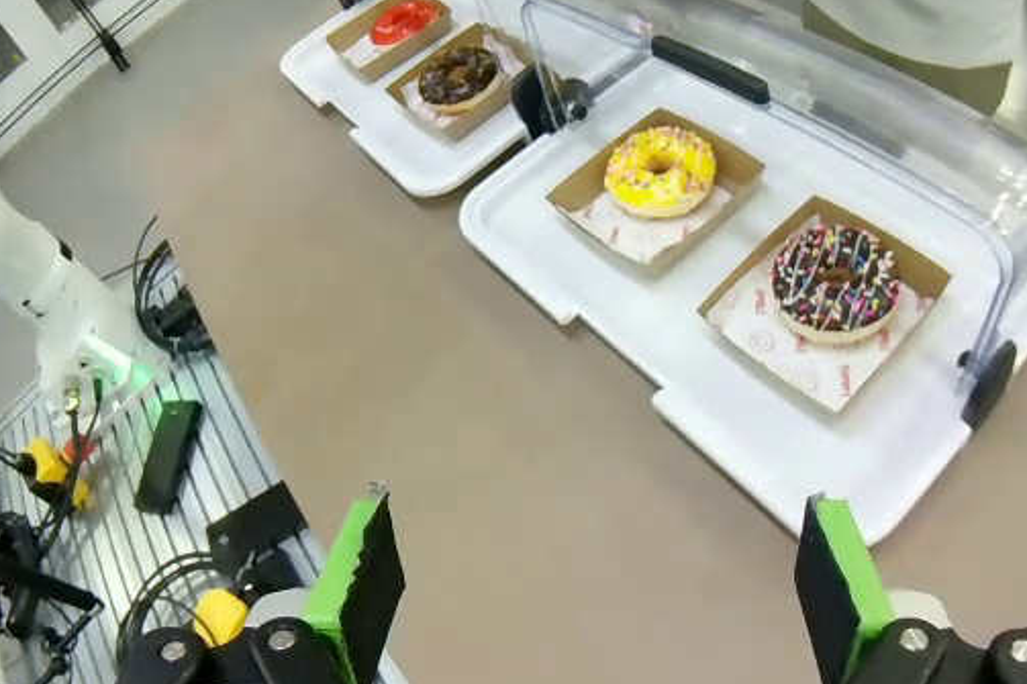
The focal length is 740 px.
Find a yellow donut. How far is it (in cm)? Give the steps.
Position in the image: (662, 170)
Endpoints: (607, 172), (715, 172)
Span in the image = 715 - 607 = 108 px
True span ≈ 9.2 cm
Depth = focal length × true span / span in the image = 740 × 9.2 / 108 = 63.0 cm
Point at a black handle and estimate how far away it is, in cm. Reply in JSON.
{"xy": [707, 68], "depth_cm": 41.9}
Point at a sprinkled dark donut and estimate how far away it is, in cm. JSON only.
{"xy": [458, 74], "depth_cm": 77.5}
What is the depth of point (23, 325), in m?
2.360
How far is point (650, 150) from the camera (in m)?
0.625
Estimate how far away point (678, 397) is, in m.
0.496
